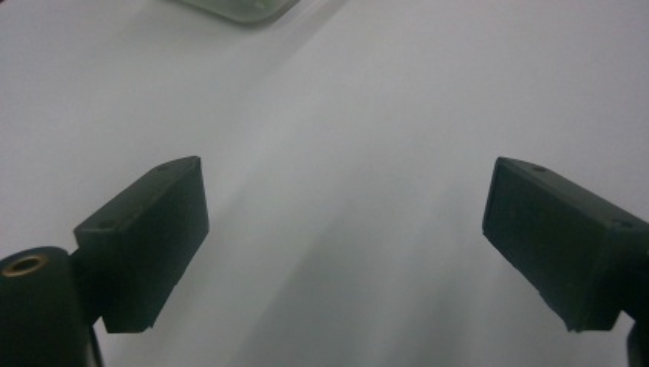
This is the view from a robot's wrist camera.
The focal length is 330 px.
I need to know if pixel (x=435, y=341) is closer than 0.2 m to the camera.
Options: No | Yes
Yes
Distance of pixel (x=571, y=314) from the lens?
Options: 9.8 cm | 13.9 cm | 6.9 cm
6.9 cm
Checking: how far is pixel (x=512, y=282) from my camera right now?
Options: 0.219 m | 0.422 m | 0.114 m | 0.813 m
0.114 m
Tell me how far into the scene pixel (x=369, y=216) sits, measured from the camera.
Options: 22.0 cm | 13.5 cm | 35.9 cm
13.5 cm
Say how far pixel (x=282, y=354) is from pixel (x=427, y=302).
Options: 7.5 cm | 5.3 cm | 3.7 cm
5.3 cm
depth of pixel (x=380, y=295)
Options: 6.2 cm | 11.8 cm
11.8 cm
